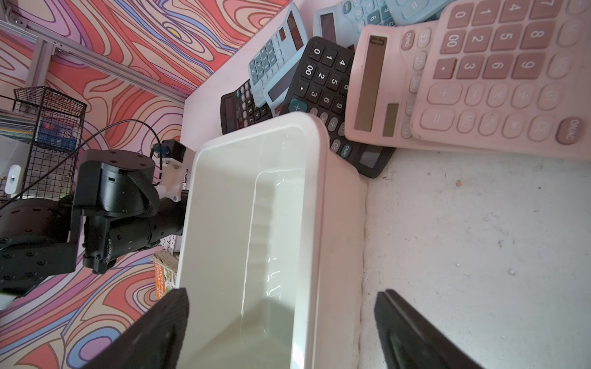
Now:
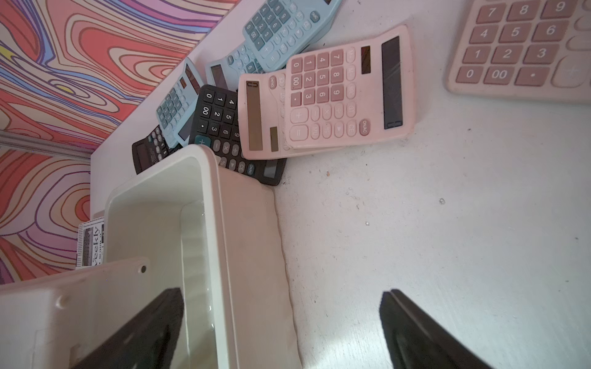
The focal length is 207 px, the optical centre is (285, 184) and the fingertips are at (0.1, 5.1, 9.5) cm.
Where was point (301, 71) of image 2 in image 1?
[466, 26]
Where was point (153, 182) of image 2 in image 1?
[244, 144]
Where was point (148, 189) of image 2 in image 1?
[237, 150]
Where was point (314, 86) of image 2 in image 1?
[485, 51]
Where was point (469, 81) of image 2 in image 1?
out of view
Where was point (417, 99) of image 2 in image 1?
out of view
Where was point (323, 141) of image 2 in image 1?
[477, 138]
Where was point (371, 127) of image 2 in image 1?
[585, 134]
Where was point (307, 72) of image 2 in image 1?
[476, 27]
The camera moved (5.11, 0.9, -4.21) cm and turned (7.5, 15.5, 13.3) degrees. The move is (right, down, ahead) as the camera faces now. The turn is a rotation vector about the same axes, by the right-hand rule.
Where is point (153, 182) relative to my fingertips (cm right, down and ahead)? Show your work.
Match in image 1: (244, 144)
Lens distortion: small
Corrected for the turn = (244, 144) rotated by (-7.5, -15.5, -13.3) degrees = (176, 187)
Disparity in x = 176 - 153 = 23 px
Pixels from centre = 176 - 285 = -109 px
Depth = (focal length * move right - pixels from centre * move ahead) / disparity = (207 * 5.11 - (-109) * (-4.21)) / 23 = (1057.77 - 458.89) / 23 = 598.88 / 23 = 26.0 cm
Right of the camera = (x - centre x) * depth / focal length = (153 - 285) * 26.0 / 207 = -16.6 cm
Down from the camera = (y - centre y) * depth / focal length = (182 - 184) * 26.0 / 207 = -0.3 cm
Offset = (right, down, depth) - fingertips = (-16.6, -0.3, 26.0) - (0.1, 5.1, 9.5) = (-16.7, -5.4, 16.5) cm
Would closing now pinch that exact spot? no
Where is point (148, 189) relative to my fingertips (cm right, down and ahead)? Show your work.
Match in image 1: (237, 150)
Lens distortion: small
Corrected for the turn = (237, 150) rotated by (-7.5, -15.5, -13.3) degrees = (169, 195)
Disparity in x = 169 - 148 = 21 px
Pixels from centre = 169 - 285 = -116 px
Depth = (focal length * move right - pixels from centre * move ahead) / disparity = (207 * 5.11 - (-116) * (-4.21)) / 21 = (1057.77 - 488.36) / 21 = 569.41 / 21 = 27.1 cm
Right of the camera = (x - centre x) * depth / focal length = (148 - 285) * 27.1 / 207 = -17.9 cm
Down from the camera = (y - centre y) * depth / focal length = (189 - 184) * 27.1 / 207 = 0.7 cm
Offset = (right, down, depth) - fingertips = (-17.9, 0.7, 27.1) - (0.1, 5.1, 9.5) = (-18.0, -4.4, 17.6) cm
Would closing now pinch that exact spot? no
